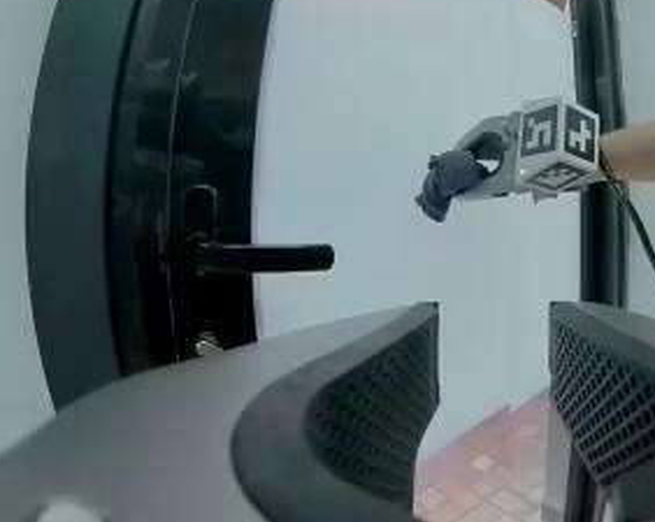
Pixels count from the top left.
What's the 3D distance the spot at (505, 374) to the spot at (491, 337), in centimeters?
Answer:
Just about 9.3cm.
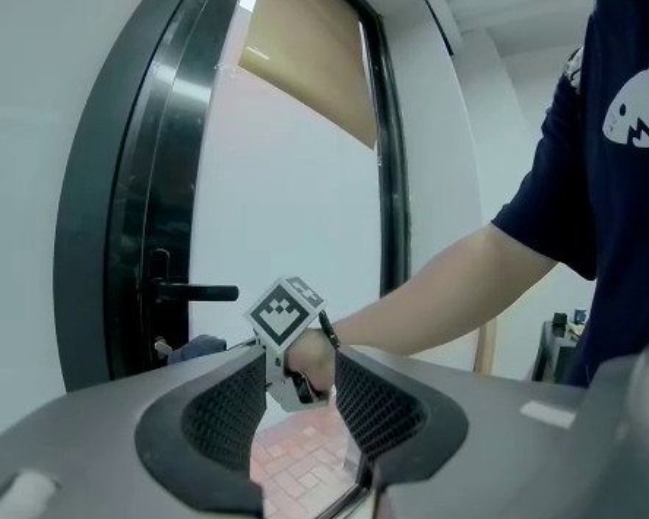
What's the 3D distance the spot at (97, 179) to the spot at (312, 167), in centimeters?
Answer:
Just about 46.5cm.
